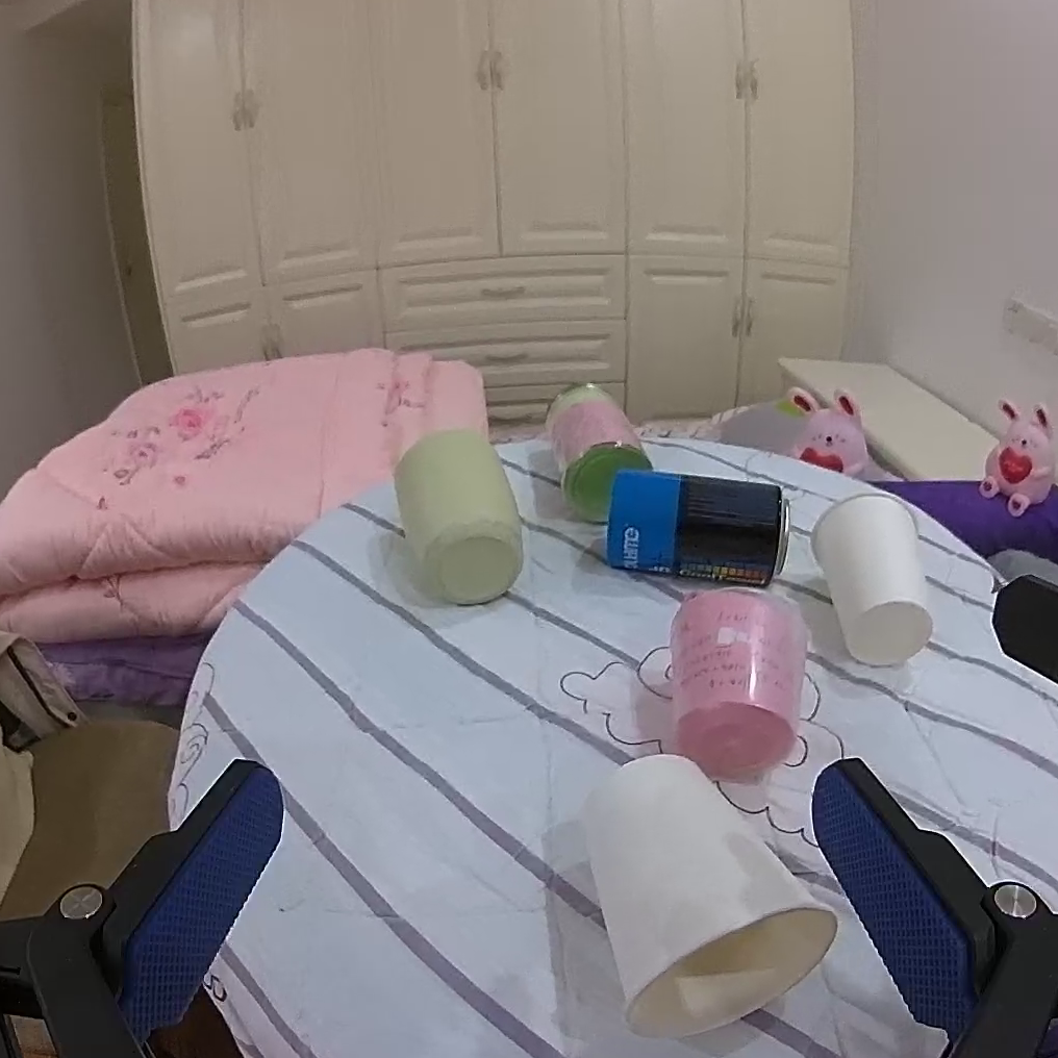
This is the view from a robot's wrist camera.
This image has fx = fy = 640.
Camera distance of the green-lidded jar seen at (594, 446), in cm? 43.7 cm
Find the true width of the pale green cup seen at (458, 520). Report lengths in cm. 7.2 cm
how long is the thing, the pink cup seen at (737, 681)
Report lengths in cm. 8.8 cm
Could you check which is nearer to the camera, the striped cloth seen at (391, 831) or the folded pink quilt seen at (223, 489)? the striped cloth
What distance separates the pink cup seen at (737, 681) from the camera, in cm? 25.4 cm
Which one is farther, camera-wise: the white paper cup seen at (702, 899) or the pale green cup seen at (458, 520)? the pale green cup
